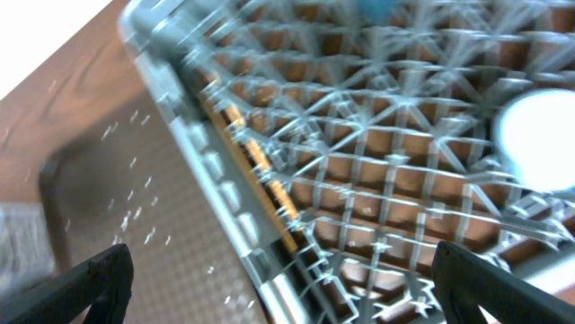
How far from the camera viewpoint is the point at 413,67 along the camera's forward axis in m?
0.315

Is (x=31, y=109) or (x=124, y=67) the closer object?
(x=124, y=67)

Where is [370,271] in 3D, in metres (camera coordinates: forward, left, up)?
(0.322, -0.095, -0.122)

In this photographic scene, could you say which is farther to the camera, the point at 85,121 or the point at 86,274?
the point at 85,121

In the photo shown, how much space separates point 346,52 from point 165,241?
1.138ft

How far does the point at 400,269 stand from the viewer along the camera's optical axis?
12.42 inches

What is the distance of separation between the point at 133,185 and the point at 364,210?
33.4 cm

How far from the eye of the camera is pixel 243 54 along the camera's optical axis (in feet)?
1.280

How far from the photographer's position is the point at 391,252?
1.049 feet

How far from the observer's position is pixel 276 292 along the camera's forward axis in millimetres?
263

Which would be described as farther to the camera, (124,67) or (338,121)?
(124,67)

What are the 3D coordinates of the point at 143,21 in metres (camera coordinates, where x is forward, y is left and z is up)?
(0.360, 0.176, 0.173)

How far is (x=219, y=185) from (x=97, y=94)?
0.339 meters

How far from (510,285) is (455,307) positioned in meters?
0.026

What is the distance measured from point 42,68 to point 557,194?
77.2cm

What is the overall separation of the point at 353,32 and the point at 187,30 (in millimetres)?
230

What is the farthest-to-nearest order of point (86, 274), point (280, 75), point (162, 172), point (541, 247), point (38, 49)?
point (38, 49) → point (162, 172) → point (280, 75) → point (541, 247) → point (86, 274)

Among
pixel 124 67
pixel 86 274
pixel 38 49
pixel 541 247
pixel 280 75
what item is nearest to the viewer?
pixel 86 274

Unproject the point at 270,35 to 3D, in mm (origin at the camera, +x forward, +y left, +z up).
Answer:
(381, 18, 163)

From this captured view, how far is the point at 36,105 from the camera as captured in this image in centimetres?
52.5

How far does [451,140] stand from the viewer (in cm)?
30.7

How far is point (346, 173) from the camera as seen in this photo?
34.1 cm

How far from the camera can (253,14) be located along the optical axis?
1.273ft
